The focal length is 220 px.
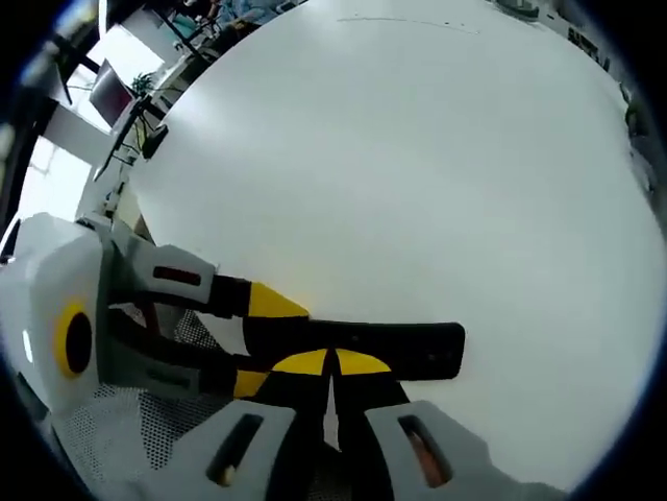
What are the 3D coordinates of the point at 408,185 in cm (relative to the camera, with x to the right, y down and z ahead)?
(5.6, -4.8, 15.1)

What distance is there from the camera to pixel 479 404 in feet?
0.32

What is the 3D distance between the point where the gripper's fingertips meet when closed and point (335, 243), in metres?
0.07

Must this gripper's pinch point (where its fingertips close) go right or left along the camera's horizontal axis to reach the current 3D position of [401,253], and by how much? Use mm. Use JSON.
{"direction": "right", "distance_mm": 35}

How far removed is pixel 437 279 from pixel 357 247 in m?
0.06

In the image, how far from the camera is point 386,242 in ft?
0.48

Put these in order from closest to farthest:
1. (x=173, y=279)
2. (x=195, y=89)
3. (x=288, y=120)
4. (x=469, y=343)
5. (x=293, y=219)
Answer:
(x=173, y=279) → (x=469, y=343) → (x=293, y=219) → (x=288, y=120) → (x=195, y=89)

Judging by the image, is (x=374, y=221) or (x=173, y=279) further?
(x=374, y=221)

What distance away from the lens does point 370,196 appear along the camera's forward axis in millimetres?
159

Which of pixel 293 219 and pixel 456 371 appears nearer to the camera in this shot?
pixel 456 371

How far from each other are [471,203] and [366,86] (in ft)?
0.56

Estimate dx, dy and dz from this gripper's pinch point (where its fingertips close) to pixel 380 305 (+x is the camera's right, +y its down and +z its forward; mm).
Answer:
(21, -19, 10)

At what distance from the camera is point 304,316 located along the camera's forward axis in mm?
139

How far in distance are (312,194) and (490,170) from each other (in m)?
0.15

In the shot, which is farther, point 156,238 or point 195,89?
point 195,89

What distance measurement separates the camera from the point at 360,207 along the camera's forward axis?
0.16 metres

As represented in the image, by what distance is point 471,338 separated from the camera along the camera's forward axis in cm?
11.3

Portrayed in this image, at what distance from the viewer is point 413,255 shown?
139 millimetres

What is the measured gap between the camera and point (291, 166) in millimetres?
191

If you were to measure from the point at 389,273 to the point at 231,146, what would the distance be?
237 millimetres

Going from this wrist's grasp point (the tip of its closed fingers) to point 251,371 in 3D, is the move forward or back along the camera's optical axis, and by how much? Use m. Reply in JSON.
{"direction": "back", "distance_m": 0.020}

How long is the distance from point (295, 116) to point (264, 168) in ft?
0.24

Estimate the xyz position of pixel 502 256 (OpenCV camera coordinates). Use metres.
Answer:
(0.117, 0.004, 0.117)

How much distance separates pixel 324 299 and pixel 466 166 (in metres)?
0.15

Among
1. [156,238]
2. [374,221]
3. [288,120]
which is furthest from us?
[156,238]

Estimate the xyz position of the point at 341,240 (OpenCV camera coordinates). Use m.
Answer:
(0.007, -0.007, 0.158)

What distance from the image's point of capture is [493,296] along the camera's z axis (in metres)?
0.11
